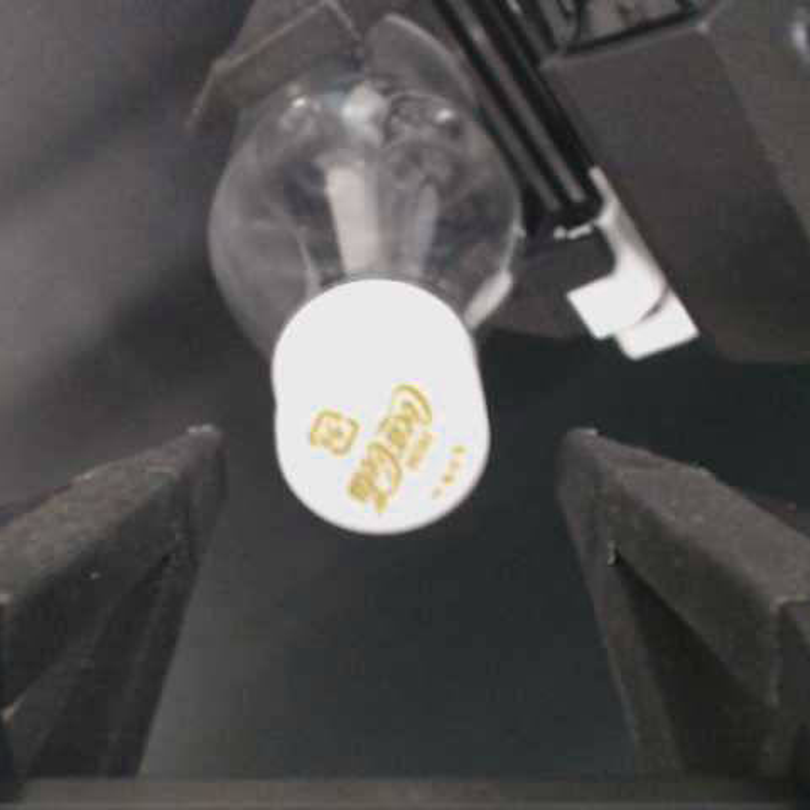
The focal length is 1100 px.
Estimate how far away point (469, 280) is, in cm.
22.4
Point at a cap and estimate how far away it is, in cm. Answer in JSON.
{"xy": [378, 407], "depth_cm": 16.1}
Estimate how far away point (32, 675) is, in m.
0.098
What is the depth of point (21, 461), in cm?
36.7
